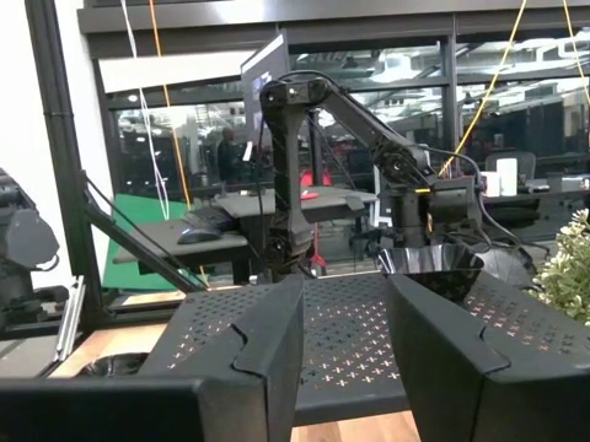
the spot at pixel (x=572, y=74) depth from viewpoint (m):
3.56
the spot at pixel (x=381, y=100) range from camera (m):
3.63
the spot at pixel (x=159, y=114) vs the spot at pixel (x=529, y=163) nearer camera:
spot at pixel (x=529, y=163)
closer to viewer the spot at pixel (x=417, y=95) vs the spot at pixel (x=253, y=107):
spot at pixel (x=253, y=107)
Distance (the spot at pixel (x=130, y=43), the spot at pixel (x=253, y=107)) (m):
2.57
